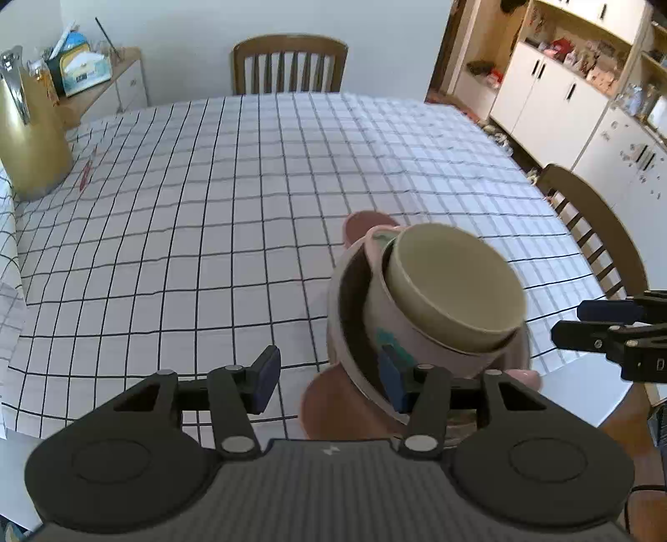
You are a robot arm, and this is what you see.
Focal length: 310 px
* **less depth (the spot at pixel (406, 206) vs the spot at pixel (285, 522)):** the spot at pixel (285, 522)
* **the spot at pixel (122, 58) camera depth:** 76.1 cm
* **real distance the spot at pixel (88, 238) to the spot at pixel (214, 234):** 19.6 cm
